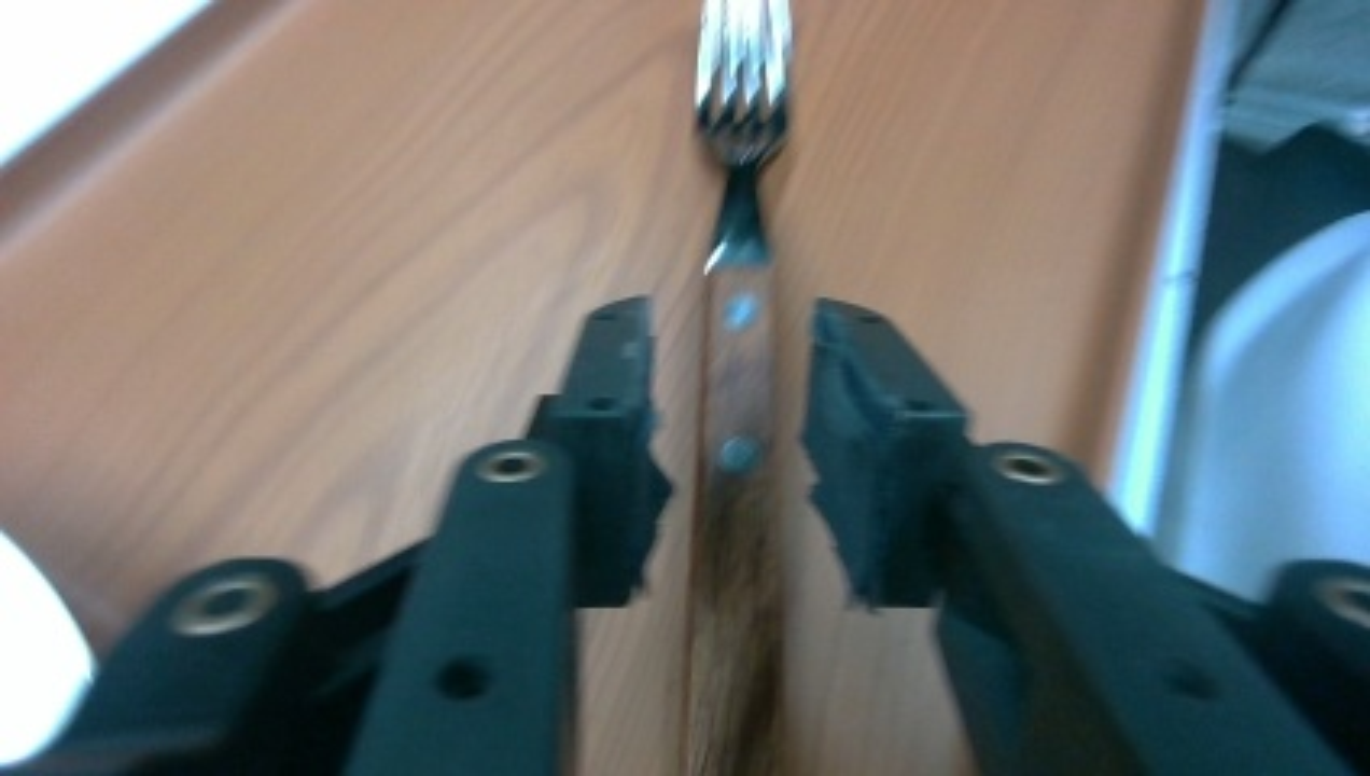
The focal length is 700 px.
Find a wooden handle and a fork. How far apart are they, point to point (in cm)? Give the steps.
Wooden handle: at (735, 538), depth ≈ 10.7 cm
Fork: at (728, 476), depth ≈ 11.4 cm
Difference across the image ≈ 0.9 cm
Depth difference = 11.4 − 10.7 = 0.7 cm
Distance = √(difference across the image² + depth difference²) = √(0.9² + 0.7²) = 1.1 cm
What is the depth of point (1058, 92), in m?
0.176
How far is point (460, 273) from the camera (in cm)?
16.0
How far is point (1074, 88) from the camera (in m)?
0.176
